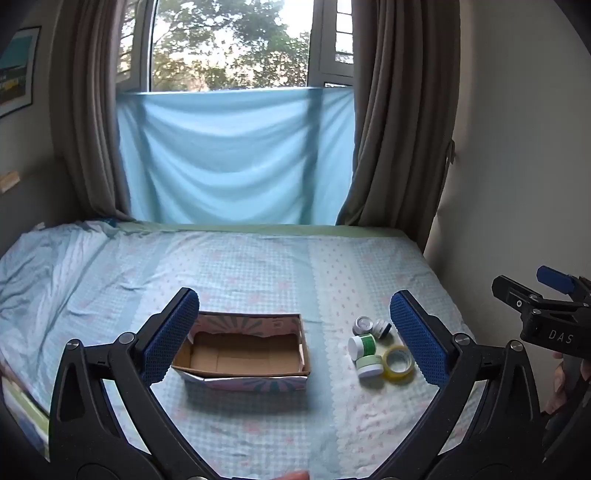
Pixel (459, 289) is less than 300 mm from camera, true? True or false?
False.

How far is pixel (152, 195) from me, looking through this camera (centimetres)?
I'd estimate 109.1 cm.

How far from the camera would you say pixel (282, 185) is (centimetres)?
Roughly 111.7 cm from the viewpoint.

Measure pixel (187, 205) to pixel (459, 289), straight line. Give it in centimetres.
About 136.7 cm.

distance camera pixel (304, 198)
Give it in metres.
That's 1.159 m.

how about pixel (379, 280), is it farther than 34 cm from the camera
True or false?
True.

